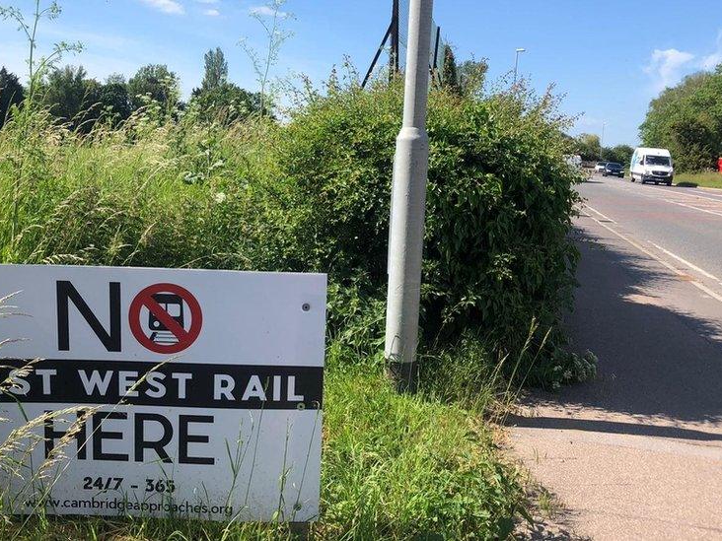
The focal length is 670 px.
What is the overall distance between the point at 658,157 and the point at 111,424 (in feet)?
174

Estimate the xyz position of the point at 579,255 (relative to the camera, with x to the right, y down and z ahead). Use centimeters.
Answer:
(164, -11, 508)

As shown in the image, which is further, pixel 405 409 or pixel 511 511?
pixel 405 409

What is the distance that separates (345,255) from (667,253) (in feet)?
31.2

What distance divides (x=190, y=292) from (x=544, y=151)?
3308mm

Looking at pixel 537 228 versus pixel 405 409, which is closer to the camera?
pixel 405 409

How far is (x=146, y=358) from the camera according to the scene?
96.9 inches

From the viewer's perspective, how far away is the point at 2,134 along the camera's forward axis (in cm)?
467

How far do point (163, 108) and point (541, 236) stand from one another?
14.3 feet

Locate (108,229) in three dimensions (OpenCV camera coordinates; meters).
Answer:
(-1.54, -0.25, 4.11)

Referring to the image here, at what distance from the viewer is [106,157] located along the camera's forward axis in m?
5.11

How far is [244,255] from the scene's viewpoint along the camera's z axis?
473 centimetres

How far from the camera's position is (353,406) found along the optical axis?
12.3 ft

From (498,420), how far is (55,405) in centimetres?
267

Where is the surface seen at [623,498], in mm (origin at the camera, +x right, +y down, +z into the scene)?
(1300, 1127, 3340)

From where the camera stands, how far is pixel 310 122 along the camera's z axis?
5209mm

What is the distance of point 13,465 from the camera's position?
94.8 inches

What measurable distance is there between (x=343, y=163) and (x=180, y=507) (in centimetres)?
295

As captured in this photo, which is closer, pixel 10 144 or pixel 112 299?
pixel 112 299

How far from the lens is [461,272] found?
4.77 metres

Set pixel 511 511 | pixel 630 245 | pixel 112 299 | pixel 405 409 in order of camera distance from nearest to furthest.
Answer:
1. pixel 112 299
2. pixel 511 511
3. pixel 405 409
4. pixel 630 245

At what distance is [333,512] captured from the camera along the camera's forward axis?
2.74 m

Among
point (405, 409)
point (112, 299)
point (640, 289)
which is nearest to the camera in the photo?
point (112, 299)
